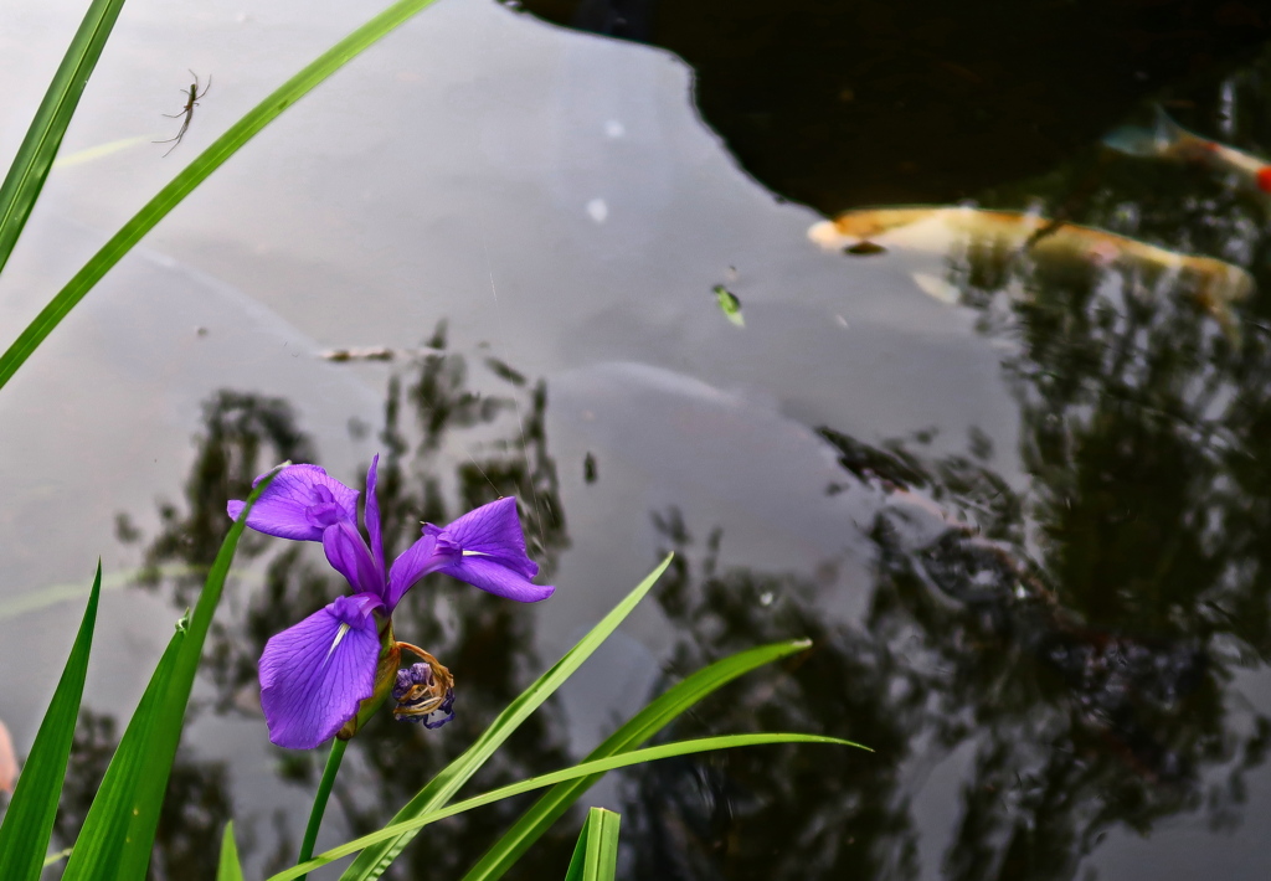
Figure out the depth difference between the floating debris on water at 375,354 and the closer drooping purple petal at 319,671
509 mm
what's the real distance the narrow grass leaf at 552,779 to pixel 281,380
556 mm
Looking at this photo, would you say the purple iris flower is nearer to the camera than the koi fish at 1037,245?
yes
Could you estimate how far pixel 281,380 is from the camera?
851 mm
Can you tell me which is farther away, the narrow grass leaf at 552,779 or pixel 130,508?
pixel 130,508
